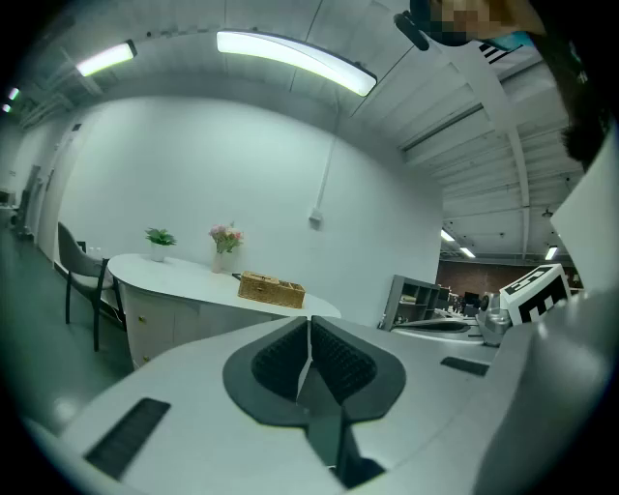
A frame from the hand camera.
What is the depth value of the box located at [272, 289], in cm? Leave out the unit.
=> 66.0
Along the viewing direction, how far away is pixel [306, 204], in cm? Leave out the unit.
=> 120.0
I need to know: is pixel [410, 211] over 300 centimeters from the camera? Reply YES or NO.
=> NO
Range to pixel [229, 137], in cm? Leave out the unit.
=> 98.8
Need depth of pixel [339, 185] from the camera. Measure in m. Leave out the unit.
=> 1.311
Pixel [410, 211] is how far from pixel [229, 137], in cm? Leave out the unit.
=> 215.0
